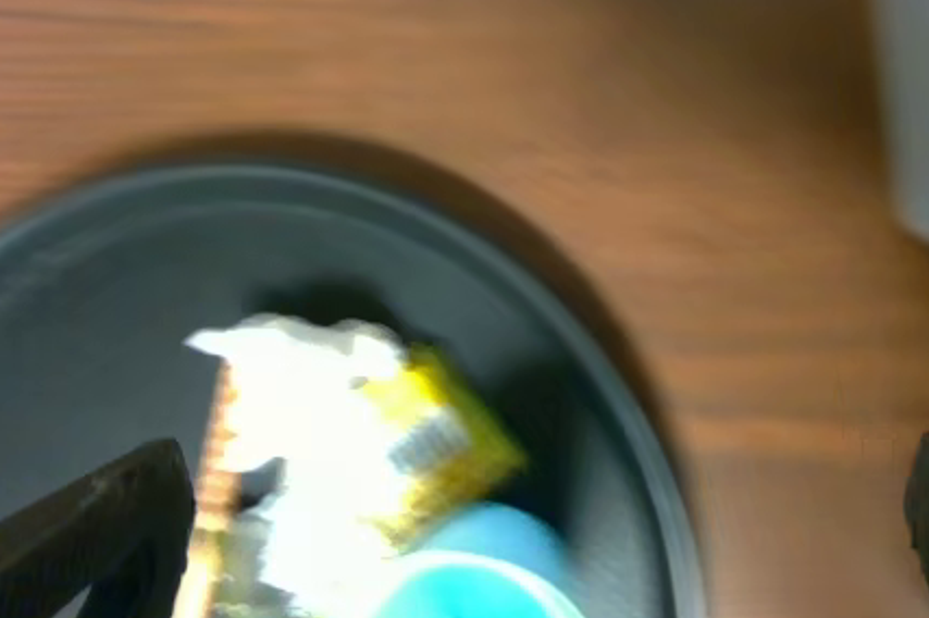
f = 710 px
### Is the round tray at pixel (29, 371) right of the gripper or left of it?
Left.

### Need depth of the round tray from the camera. I need it in centimetres.
Approx. 28.7 cm.

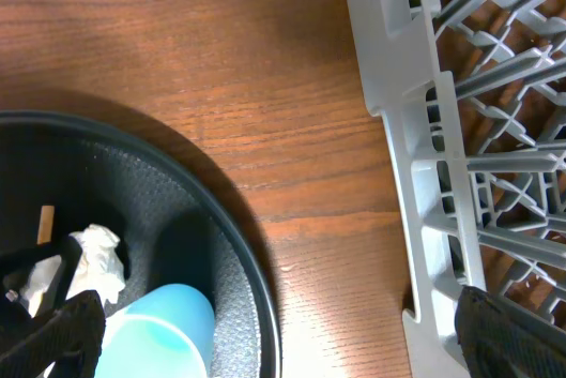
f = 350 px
### Is the shallow black tray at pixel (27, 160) right of the gripper or left of it?
Left.

### Need depth of the shallow black tray from the camera. I need it in centimetres.
Approx. 26.0 cm.

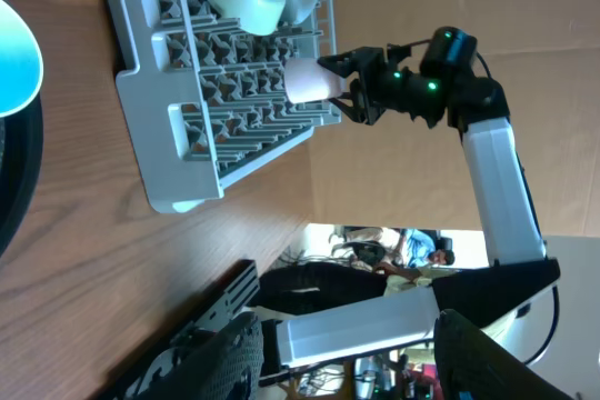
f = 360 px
### Is the light-blue bowl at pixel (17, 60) right of the gripper or left of it?
Left.

### Need depth of the light-blue bowl from the camera. I need it in centimetres.
Approx. 23.2 cm.

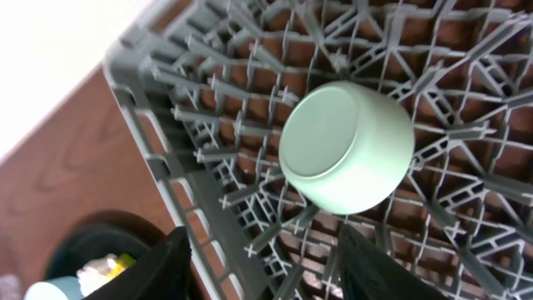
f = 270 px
### Is the grey rack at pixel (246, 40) right of the gripper or left of it?
Left.

### Need depth of the grey rack from the camera. I need it in centimetres.
Approx. 34.3 cm.

